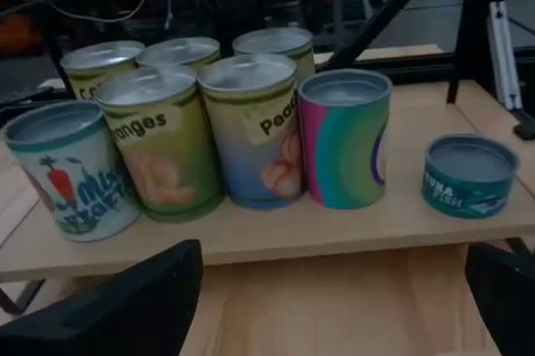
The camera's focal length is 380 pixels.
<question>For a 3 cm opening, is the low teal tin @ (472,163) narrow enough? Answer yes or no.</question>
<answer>No.</answer>
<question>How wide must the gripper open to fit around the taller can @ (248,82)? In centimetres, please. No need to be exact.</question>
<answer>6 cm.</answer>
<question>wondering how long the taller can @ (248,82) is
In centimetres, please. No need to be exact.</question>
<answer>11 cm.</answer>
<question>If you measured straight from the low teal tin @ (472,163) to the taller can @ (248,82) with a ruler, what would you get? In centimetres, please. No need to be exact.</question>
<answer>17 cm.</answer>
